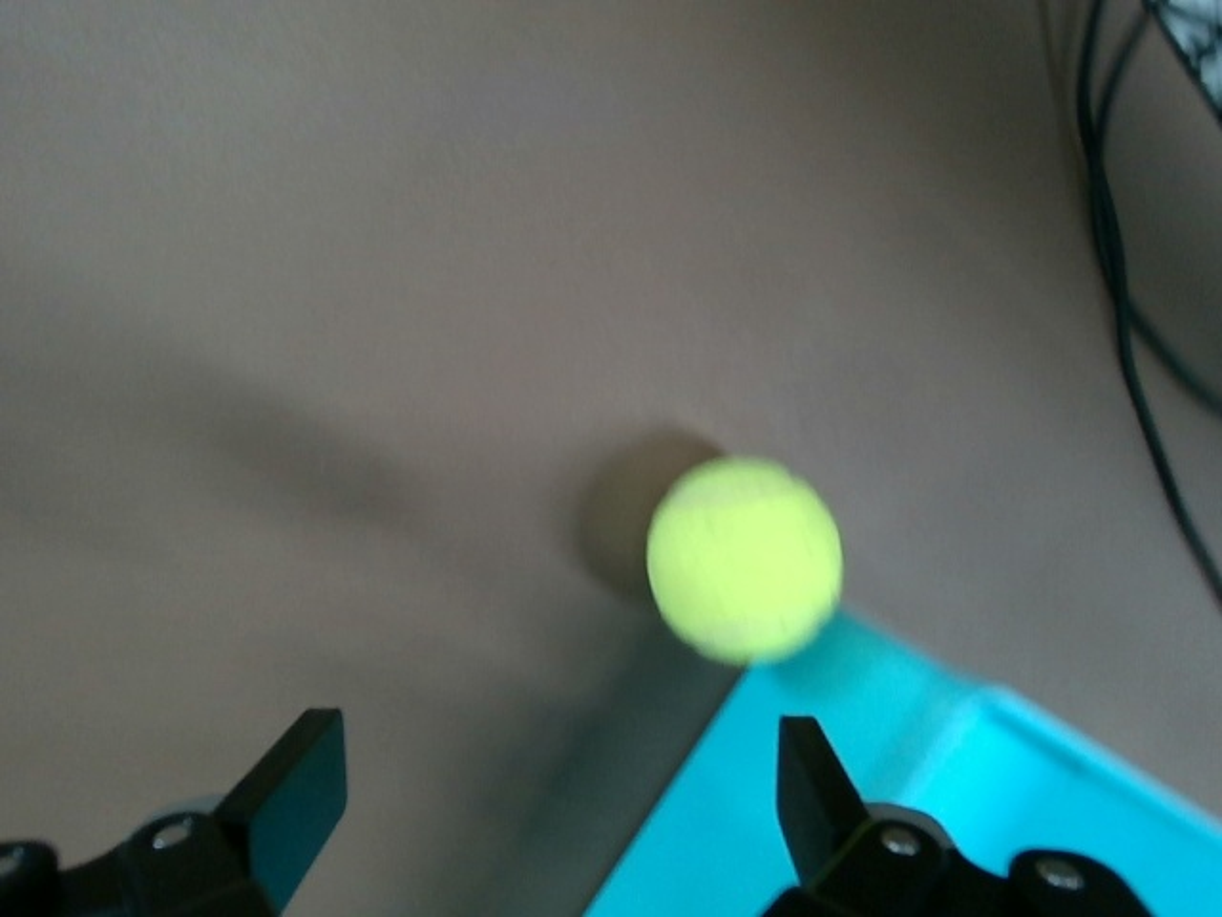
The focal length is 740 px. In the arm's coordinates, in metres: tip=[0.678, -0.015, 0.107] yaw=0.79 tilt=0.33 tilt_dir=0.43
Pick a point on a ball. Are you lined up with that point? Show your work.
Ball: at (745, 562)
Going straight down, the gripper lands at: (490, 563)
Error right in the picture ≈ 0.076 m
Error up in the picture ≈ 0.009 m
Picture right, in the arm's axes = (cos(yaw), sin(yaw)) = (cos(0.79), sin(0.79)) = (0.704, 0.710)
Picture up, in the arm's axes = (-sin(yaw), cos(yaw)) = (-0.710, 0.704)
Move = error right * picture right + error up * picture up = 0.076 * (0.704, 0.710) + 0.009 * (-0.710, 0.704) = (0.047, 0.060) m
Target = tip + move = (0.678, -0.015) + (0.047, 0.060) = (0.725, 0.045) m
Length of the move = sqrt(0.047^2 + 0.060^2) = 0.076 m
Lined up (within 0.02 m)? 0.076 >= 0.02, so no
